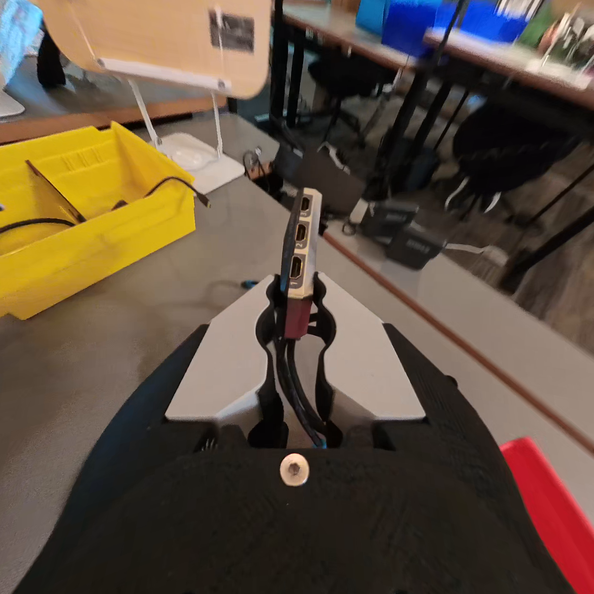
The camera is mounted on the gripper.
**Can you tell how much farther the camera is from pixel (323, 10) than from pixel (86, 289)?**
about 141.9 cm

**Please determine how far apart the hdmi switch near (300, 238) and pixel (18, 529) are.**
about 35.2 cm

**Depth to pixel (144, 423), please.**
about 6.2 cm

**camera to the hdmi switch near (300, 238) distance pls**
about 14.3 cm

**Need the farther of pixel (76, 551) and pixel (218, 342) from the camera.**
pixel (218, 342)

**Need the farther of pixel (18, 529) and pixel (349, 100) from the camera.**
pixel (349, 100)

